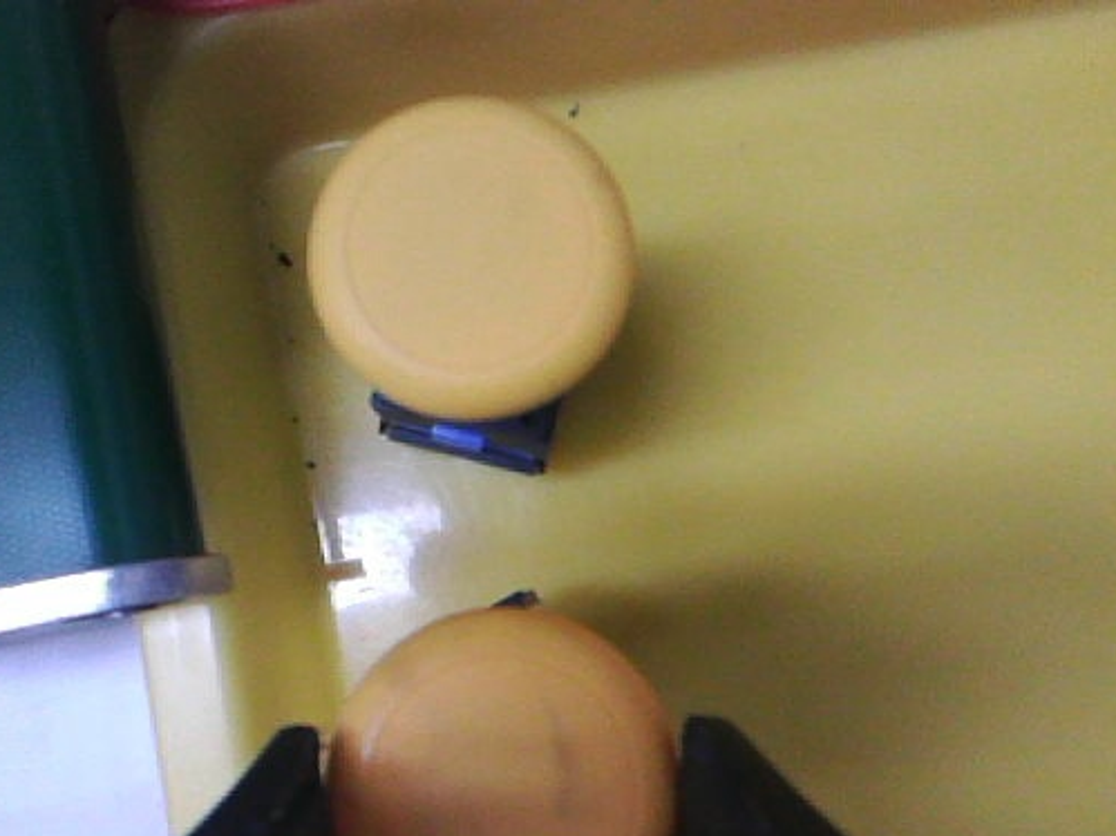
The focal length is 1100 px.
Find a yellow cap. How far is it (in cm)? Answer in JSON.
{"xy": [470, 233], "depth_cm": 13.2}
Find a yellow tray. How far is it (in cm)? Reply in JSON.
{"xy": [882, 490], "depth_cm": 20.6}
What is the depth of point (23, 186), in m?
0.141
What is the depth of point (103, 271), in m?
0.141
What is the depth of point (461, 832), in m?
0.105
